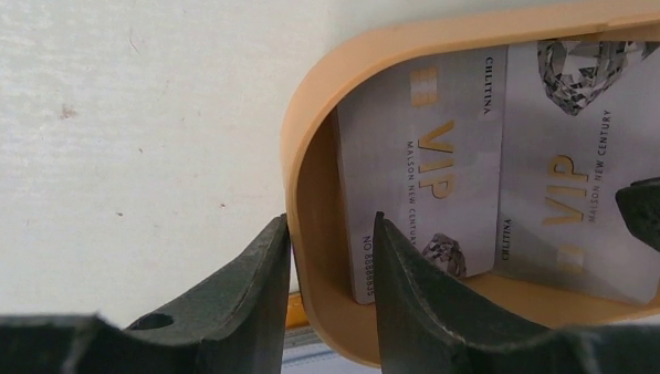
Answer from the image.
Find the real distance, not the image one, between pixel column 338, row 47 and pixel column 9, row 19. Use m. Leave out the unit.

0.091

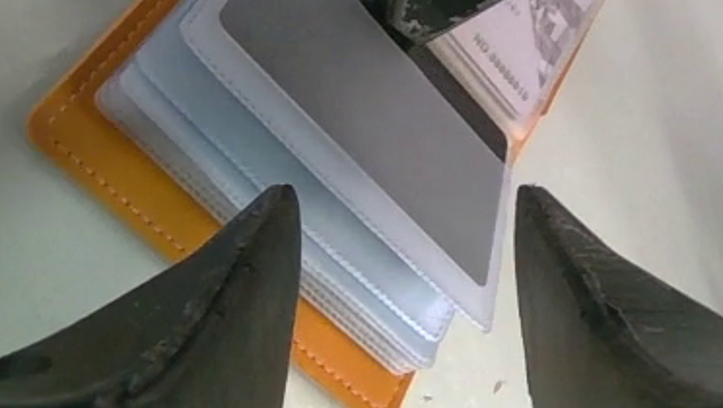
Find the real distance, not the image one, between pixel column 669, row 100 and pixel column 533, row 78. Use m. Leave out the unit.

0.087

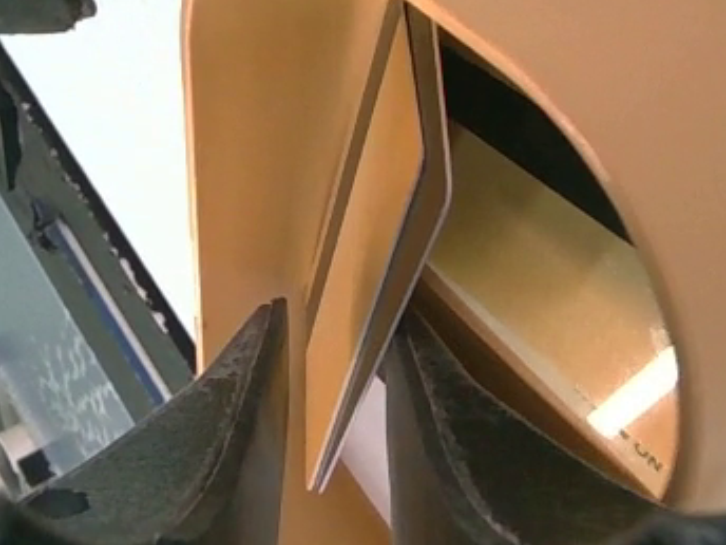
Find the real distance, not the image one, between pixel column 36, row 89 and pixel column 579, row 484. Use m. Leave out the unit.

0.369

